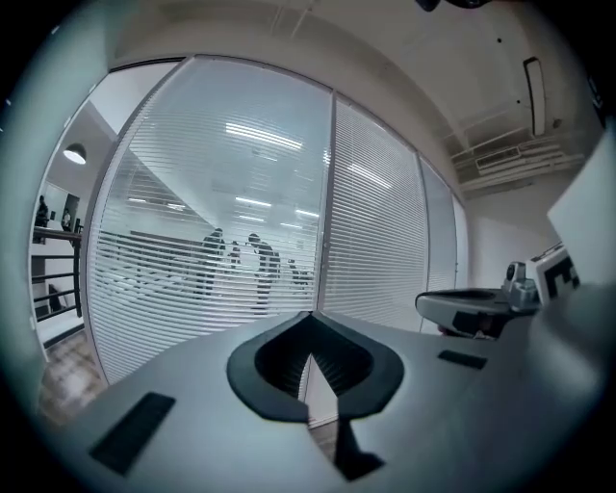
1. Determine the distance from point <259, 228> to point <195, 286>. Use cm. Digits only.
31
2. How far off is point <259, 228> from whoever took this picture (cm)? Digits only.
53
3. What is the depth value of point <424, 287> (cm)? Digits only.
98
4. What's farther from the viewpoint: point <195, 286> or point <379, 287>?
point <379, 287>
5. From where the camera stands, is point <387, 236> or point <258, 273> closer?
point <258, 273>
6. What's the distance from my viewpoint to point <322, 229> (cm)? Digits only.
63
